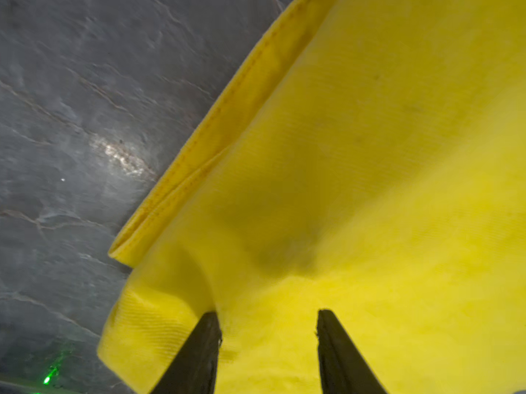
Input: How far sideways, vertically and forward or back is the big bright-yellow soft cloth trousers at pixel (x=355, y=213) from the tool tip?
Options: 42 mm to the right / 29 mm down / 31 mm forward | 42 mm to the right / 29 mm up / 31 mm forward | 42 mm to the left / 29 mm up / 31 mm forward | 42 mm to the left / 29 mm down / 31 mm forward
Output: 42 mm to the right / 29 mm up / 31 mm forward
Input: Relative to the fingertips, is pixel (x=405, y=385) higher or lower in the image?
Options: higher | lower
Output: lower
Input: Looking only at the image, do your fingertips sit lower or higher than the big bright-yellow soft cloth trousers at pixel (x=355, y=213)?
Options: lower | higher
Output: lower
